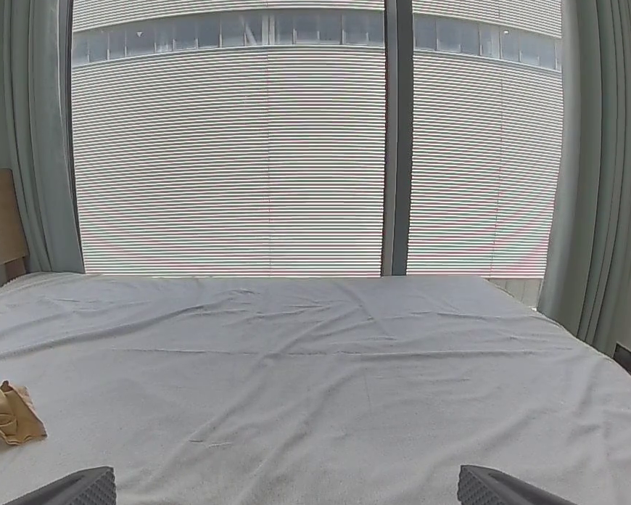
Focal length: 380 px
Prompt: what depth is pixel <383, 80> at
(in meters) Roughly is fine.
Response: 1.5m

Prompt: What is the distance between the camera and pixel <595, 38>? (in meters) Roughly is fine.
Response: 1.3m

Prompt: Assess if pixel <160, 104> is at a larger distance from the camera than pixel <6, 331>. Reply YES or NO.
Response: YES

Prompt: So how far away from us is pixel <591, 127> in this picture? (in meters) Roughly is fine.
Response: 1.3m

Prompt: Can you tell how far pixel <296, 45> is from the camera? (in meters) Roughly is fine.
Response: 1.5m

